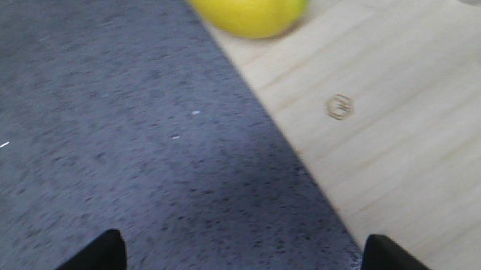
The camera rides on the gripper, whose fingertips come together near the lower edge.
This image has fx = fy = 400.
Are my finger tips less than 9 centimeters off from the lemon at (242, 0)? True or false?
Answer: False.
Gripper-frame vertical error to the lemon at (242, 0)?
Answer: 7.0 centimeters up.
